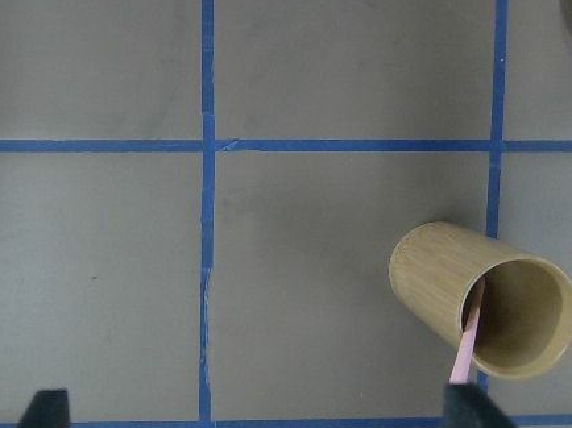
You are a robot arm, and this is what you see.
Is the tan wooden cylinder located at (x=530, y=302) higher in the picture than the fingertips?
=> Yes.
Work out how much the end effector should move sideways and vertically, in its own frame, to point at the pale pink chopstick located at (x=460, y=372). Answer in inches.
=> To line the gripper up with the pale pink chopstick located at (x=460, y=372) in its own frame, it should move 5.0 in to the right and 2.7 in down.
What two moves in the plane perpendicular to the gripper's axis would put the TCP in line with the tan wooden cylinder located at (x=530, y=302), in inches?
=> The gripper should go 8.4 in to the right and 2.3 in down.
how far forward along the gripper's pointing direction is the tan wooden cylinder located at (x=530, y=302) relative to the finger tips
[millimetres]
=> 265 mm.
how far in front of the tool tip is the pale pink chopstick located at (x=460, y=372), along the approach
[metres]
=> 0.169 m along the approach axis.
